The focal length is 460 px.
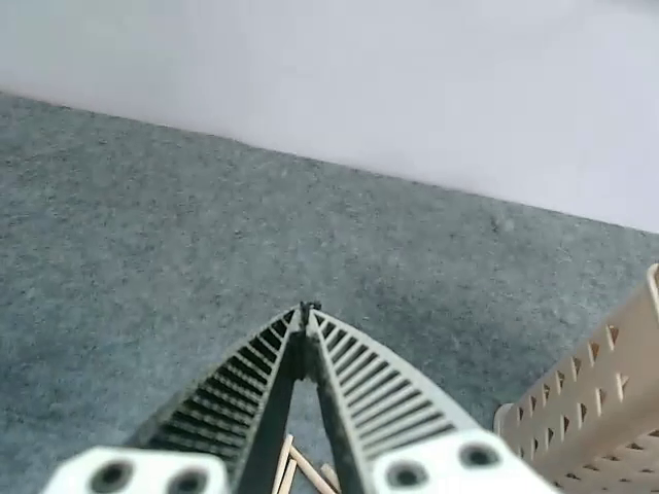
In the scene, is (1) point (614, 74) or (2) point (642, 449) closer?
(2) point (642, 449)

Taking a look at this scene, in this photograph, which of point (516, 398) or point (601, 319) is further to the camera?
point (601, 319)

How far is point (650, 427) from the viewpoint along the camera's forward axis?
18.8 cm

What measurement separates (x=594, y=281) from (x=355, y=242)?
0.228 metres

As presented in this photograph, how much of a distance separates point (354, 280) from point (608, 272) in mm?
254

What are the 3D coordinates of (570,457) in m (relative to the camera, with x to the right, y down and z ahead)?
(0.121, 0.106, 0.234)

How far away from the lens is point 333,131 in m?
0.465

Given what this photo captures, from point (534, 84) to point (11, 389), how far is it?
447mm

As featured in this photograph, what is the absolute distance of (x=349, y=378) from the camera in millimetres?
101

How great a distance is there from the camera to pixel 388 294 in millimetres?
379

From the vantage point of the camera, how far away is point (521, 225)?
0.472 m

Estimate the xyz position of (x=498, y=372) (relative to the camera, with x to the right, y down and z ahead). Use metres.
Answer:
(0.125, 0.094, 0.347)

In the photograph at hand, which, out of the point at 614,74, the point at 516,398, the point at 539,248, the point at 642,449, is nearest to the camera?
the point at 642,449

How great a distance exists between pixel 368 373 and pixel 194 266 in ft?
0.938

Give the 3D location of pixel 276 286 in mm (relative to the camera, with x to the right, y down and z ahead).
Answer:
(-43, 32, 363)

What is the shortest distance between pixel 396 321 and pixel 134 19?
347mm

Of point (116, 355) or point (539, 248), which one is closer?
point (116, 355)

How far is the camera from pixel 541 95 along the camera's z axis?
1.341 ft

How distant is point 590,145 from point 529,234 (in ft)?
0.320

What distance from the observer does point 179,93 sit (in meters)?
0.458

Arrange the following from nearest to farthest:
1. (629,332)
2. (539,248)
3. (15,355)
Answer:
(629,332), (15,355), (539,248)

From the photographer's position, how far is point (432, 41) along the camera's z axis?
39.1 centimetres

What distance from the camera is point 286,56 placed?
0.418 metres
